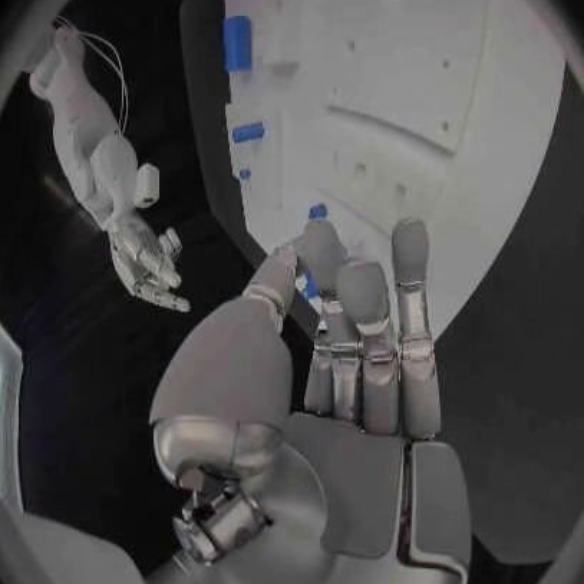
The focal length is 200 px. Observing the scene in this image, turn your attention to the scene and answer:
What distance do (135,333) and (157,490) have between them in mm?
506

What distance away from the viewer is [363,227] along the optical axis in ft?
0.540

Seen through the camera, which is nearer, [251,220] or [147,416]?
[251,220]

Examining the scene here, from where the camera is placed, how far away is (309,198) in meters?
0.210

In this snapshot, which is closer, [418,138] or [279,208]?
[418,138]

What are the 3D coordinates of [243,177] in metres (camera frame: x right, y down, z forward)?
(-0.073, -0.137, 0.267)

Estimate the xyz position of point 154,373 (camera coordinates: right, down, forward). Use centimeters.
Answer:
(-50.9, 23.3, 58.4)

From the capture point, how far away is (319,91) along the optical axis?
0.139 metres

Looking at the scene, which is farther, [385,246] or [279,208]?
[279,208]

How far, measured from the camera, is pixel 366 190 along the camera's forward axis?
14.1 cm

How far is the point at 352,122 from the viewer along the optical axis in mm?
130

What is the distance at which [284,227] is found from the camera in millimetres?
279

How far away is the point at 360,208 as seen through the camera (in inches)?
5.99

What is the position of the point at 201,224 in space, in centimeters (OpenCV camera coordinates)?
(-51.8, -31.2, 102.5)

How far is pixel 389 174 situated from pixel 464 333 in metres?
0.119

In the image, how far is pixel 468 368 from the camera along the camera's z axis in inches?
4.82

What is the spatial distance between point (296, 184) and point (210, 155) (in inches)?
14.65

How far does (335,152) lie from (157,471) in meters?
0.758

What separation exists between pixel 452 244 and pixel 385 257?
0.199 ft

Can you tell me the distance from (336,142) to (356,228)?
0.215 feet

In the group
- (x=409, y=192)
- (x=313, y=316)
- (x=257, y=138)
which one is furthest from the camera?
(x=313, y=316)

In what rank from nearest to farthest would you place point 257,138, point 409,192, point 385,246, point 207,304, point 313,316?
point 409,192 → point 385,246 → point 257,138 → point 313,316 → point 207,304

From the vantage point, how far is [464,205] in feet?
0.292
